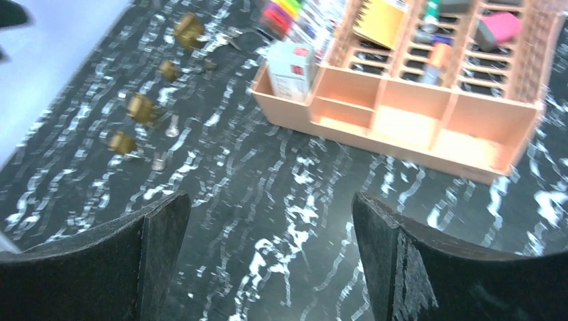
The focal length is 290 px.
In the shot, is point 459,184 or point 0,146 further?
point 0,146

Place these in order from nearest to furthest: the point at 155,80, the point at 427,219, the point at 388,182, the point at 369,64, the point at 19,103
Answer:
the point at 427,219, the point at 388,182, the point at 369,64, the point at 155,80, the point at 19,103

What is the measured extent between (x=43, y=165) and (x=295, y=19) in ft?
1.800

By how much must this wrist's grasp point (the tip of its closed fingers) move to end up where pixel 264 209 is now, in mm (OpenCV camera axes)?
(-22, 50, 276)

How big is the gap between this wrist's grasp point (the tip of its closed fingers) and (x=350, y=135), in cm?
27.2

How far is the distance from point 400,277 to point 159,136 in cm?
50.7

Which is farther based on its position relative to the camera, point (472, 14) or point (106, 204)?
point (106, 204)

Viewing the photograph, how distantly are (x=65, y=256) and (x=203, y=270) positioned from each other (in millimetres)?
376

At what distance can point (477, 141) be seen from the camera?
1.259ft

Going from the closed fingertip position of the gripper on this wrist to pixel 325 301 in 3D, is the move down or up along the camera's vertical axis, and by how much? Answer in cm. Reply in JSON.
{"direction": "down", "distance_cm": 15.6}

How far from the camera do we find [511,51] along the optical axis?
0.420 m

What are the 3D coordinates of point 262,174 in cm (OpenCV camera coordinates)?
(-3.3, 1.6, 44.5)

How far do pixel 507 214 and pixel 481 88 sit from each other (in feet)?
0.594

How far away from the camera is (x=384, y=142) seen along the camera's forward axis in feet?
1.239

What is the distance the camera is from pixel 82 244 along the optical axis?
0.262ft

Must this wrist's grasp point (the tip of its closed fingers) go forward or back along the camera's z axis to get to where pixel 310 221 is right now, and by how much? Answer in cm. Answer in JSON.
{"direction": "forward", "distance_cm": 25.4}

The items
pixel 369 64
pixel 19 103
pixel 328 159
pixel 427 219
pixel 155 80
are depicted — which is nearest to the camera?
pixel 427 219

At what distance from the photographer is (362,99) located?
40.5 cm

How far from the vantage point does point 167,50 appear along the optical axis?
59.2 centimetres

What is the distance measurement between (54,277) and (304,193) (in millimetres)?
366

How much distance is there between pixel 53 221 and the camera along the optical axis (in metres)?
0.507

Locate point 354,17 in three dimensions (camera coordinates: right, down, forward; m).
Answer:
(0.113, -0.236, 0.467)

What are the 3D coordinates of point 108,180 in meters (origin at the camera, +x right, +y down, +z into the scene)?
(-0.312, 0.030, 0.511)

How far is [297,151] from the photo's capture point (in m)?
0.445

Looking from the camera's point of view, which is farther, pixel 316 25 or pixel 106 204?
pixel 106 204

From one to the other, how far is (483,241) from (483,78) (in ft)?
0.767

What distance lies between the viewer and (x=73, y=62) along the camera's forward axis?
2.117ft
